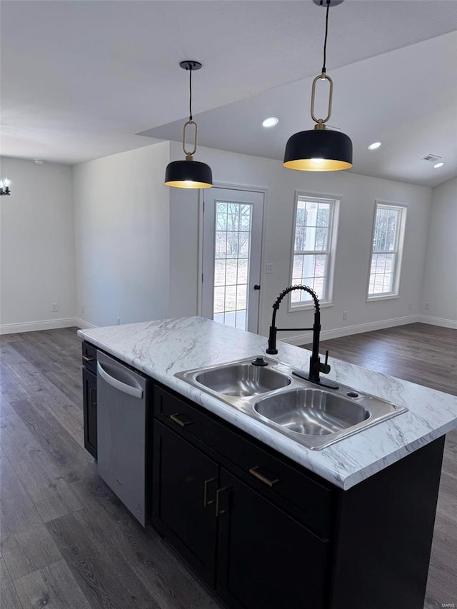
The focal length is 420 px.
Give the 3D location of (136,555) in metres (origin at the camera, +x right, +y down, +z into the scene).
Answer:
(-0.45, 1.21, 2.02)

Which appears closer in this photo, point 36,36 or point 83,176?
point 36,36

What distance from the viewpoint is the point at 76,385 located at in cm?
412

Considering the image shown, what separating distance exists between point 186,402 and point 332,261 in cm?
487

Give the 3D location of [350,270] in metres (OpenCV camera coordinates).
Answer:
(1.88, -0.52, 6.46)

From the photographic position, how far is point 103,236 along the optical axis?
5562 millimetres

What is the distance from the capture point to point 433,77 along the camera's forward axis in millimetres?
3793

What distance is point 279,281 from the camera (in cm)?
553

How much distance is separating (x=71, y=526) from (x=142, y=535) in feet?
1.29

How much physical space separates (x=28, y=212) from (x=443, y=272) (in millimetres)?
6972

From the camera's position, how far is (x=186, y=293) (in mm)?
4586

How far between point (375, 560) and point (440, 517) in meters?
1.32

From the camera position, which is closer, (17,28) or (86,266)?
(17,28)

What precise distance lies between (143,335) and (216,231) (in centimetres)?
248

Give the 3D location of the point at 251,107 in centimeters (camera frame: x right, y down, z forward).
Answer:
(22, -184, 389)

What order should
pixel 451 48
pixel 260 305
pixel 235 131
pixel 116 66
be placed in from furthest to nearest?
pixel 260 305 → pixel 235 131 → pixel 451 48 → pixel 116 66

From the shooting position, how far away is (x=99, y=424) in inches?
95.1

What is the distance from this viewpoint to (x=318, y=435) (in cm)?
161

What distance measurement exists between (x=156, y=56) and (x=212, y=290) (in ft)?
9.29

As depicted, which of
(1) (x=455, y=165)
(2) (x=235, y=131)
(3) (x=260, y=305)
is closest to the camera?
(2) (x=235, y=131)

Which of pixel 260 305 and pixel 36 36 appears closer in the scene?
pixel 36 36

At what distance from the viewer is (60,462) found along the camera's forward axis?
2789 millimetres

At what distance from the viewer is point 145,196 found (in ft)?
15.3
